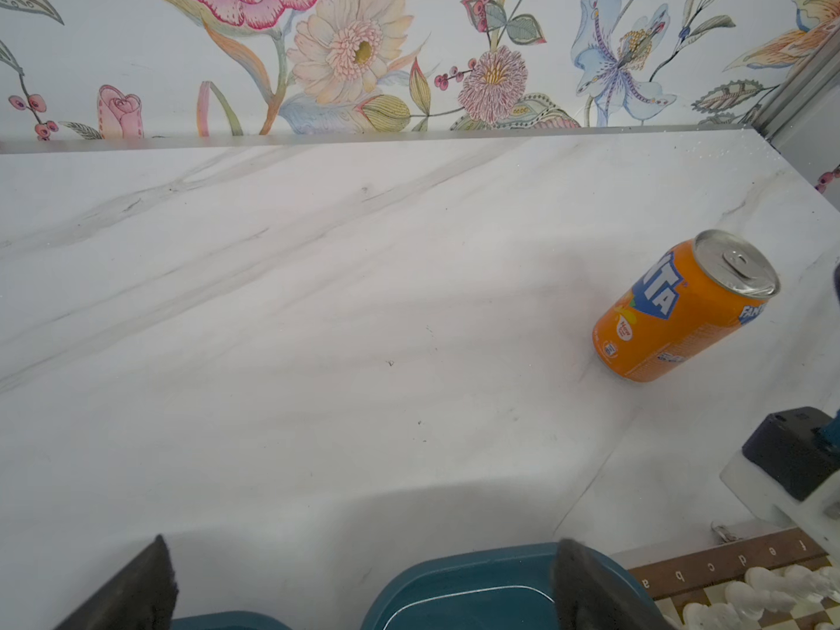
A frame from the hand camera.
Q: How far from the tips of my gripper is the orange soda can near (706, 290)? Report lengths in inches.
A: 11.4 in away.
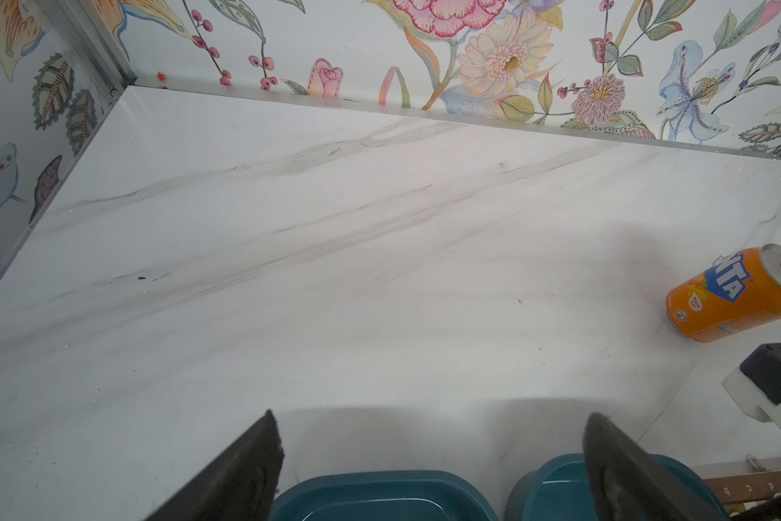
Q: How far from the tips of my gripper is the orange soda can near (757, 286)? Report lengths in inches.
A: 14.3 in away.
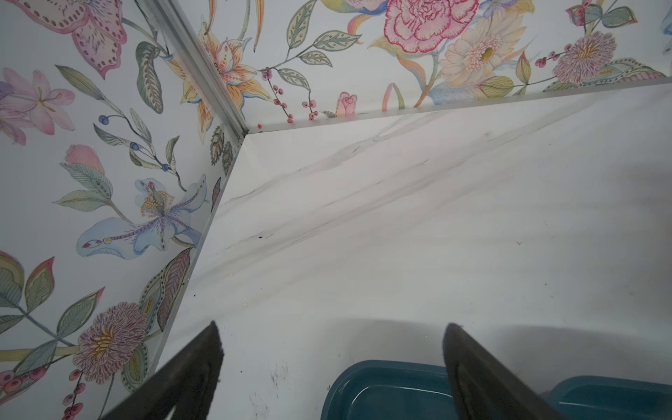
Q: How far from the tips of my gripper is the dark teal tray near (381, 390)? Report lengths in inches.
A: 8.7 in away.
